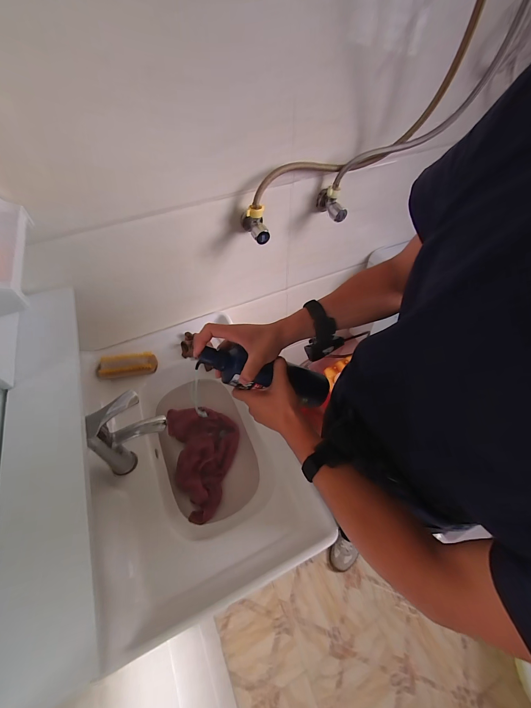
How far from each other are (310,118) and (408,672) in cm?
174.5

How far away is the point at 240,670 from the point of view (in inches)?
40.30

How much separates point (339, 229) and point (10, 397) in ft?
2.67

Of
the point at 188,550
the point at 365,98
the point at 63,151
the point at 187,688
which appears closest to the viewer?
the point at 63,151

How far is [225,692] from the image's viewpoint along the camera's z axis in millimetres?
958

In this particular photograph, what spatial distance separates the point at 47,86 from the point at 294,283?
0.64 metres

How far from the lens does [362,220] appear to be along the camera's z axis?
818 millimetres

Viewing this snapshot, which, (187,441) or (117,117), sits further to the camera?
(187,441)

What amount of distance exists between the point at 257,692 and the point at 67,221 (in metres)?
1.54

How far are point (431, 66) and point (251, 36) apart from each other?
38.4 centimetres

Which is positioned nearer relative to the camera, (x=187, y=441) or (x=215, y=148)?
(x=215, y=148)

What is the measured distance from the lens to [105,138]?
45.7 cm

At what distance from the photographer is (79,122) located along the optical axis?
1.414 feet

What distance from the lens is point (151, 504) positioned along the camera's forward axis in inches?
22.45

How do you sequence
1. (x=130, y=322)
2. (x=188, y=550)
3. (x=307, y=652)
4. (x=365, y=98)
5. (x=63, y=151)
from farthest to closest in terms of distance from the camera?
(x=307, y=652) → (x=130, y=322) → (x=365, y=98) → (x=188, y=550) → (x=63, y=151)

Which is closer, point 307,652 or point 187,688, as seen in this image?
point 187,688

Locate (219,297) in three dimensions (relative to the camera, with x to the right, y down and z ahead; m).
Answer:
(-0.127, -0.156, 0.785)

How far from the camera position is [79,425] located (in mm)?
474

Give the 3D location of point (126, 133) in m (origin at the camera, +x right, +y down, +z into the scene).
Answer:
(-0.229, -0.364, 0.467)

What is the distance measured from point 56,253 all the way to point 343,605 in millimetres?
1520

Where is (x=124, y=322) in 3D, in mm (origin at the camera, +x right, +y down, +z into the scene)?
(-358, -79, 720)

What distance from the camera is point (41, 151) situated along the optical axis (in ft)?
1.42

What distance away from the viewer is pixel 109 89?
420 millimetres
